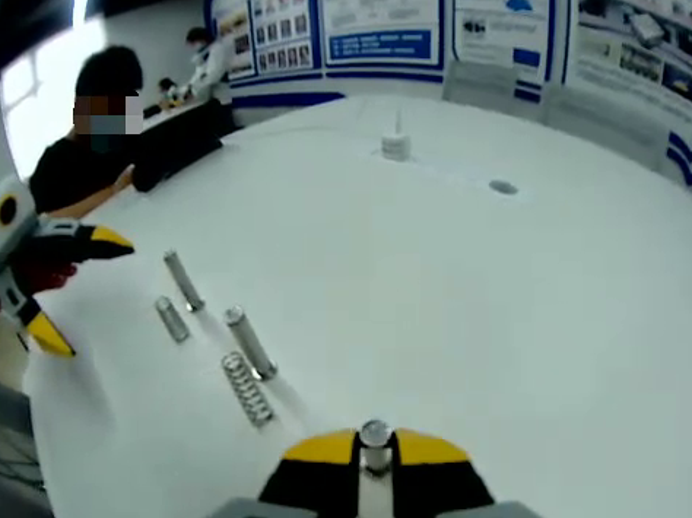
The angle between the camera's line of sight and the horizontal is 38°.
